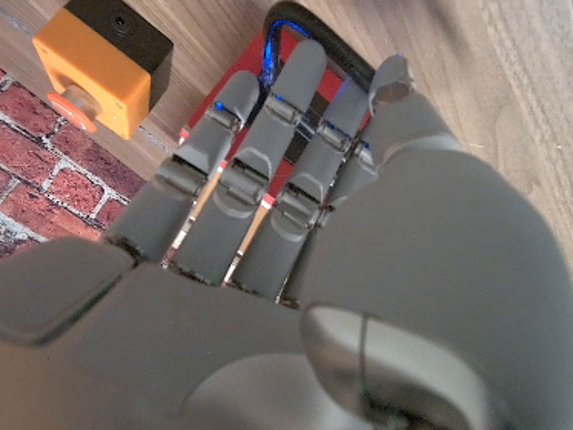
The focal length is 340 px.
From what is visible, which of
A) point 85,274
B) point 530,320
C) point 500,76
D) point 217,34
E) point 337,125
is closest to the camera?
point 530,320

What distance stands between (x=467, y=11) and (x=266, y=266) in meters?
0.131

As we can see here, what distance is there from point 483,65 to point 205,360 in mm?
172

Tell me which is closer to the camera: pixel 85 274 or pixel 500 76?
pixel 85 274

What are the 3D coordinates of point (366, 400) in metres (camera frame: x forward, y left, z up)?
(0.051, -0.012, -0.025)

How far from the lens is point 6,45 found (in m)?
0.466

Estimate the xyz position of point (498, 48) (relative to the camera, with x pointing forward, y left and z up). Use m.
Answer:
(0.150, -0.095, 0.069)

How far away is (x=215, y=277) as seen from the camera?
108mm

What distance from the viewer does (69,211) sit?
658 mm

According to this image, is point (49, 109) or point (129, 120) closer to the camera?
point (129, 120)

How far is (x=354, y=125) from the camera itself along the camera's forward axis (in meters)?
0.132

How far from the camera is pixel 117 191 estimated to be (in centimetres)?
70.7

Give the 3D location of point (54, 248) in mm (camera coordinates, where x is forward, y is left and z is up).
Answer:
(70, 47, -6)

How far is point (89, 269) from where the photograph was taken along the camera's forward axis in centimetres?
6.8

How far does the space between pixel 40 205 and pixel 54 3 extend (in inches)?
16.98

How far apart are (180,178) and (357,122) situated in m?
0.070

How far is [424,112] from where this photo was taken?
92mm

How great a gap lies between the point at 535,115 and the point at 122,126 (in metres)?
0.291

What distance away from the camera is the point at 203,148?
116 millimetres

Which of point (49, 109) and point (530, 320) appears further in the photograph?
point (49, 109)

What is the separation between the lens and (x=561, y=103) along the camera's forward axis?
0.156 m

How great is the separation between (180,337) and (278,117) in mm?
83

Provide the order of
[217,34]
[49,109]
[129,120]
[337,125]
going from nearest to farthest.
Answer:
[337,125]
[217,34]
[129,120]
[49,109]
